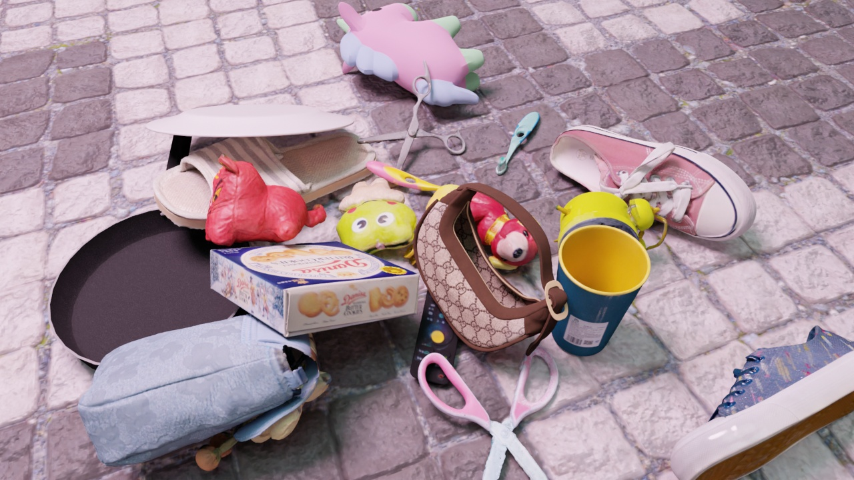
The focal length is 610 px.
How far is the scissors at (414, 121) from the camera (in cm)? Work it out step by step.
Edges: (426, 64), (360, 143)
Physical span across the view ~ 13.2 cm
Span in pixels = sqrt((426 - 360)**2 + (143 - 64)**2) = 103 px
Depth = focal length * physical span / span in pixels = 610 * 13.2 / 103 = 78.2 cm
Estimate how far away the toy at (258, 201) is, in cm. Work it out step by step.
Edges: (206, 214), (326, 214)
Physical span across the view ~ 12.2 cm
Span in pixels = 326 - 206 = 120 px
Depth = focal length * physical span / span in pixels = 610 * 12.2 / 120 = 62.0 cm
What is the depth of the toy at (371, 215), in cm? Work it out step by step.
Edges: (337, 222), (417, 222)
Physical span across the view ~ 9.1 cm
Span in pixels = 417 - 337 = 80 px
Depth = focal length * physical span / span in pixels = 610 * 9.1 / 80 = 69.4 cm
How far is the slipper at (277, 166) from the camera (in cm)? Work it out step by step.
Edges: (154, 199), (368, 145)
Physical span across the view ~ 25.8 cm
Span in pixels = sqrt((368 - 154)**2 + (199 - 145)**2) = 221 px
Depth = focal length * physical span / span in pixels = 610 * 25.8 / 221 = 71.2 cm
